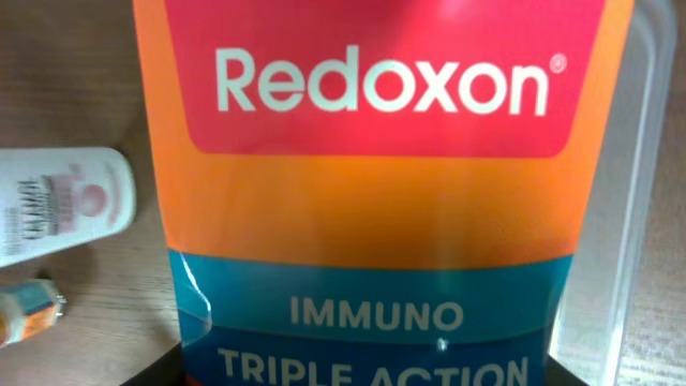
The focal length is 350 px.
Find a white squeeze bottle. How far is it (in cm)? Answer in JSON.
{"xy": [68, 189], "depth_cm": 21.1}
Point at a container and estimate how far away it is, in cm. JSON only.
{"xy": [594, 306], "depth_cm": 19.6}
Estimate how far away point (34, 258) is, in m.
0.295
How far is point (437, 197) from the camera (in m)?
0.055
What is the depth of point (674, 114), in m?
0.177
